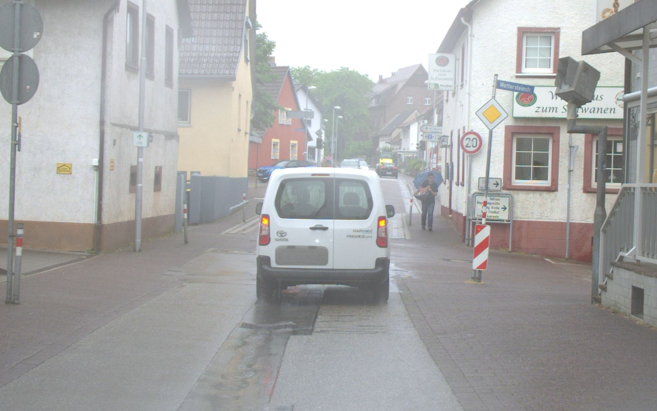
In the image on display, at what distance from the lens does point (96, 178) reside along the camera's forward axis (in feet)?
78.5

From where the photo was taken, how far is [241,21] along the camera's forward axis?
41120mm

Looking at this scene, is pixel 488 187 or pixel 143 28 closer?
pixel 143 28

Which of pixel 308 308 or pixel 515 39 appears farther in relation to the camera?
pixel 515 39

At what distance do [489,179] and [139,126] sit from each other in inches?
391

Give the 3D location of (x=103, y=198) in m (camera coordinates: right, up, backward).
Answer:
(-4.35, 0.14, -23.92)

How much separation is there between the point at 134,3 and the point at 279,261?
10.5 meters

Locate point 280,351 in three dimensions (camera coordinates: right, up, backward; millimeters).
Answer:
(-611, -1844, -15709)

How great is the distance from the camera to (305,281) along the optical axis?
15.7 meters

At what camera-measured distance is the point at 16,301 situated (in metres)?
14.4

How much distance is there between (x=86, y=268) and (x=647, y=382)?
12.4 meters

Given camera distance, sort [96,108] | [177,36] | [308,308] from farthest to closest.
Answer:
[177,36] > [96,108] > [308,308]

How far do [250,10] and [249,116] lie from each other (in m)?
3.66

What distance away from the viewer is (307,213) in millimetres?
15821

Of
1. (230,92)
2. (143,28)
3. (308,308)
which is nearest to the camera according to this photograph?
(308,308)

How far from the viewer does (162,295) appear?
16910 millimetres

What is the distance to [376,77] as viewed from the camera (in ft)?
69.1

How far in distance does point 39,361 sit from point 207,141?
29583 mm

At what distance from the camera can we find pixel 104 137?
23.9m

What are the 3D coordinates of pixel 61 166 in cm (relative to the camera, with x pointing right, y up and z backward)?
(-518, 76, -2399)

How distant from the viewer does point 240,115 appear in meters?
39.8

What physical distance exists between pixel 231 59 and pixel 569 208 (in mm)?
13652

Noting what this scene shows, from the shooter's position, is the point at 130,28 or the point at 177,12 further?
the point at 177,12
